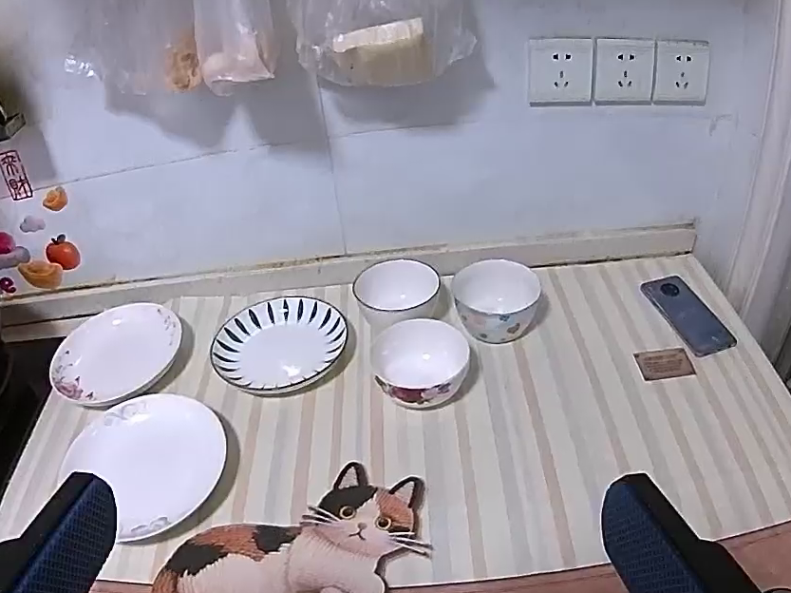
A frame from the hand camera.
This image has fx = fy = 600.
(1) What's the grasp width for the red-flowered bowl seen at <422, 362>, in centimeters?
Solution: 11.5 centimeters
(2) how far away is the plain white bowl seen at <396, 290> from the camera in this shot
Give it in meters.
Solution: 0.786 meters
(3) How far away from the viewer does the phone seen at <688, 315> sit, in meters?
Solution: 0.727 meters
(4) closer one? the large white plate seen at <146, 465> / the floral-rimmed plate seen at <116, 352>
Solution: The large white plate
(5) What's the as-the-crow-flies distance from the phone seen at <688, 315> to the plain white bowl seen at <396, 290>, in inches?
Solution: 16.0 inches
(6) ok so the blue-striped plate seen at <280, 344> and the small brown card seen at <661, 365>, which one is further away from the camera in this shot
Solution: The blue-striped plate
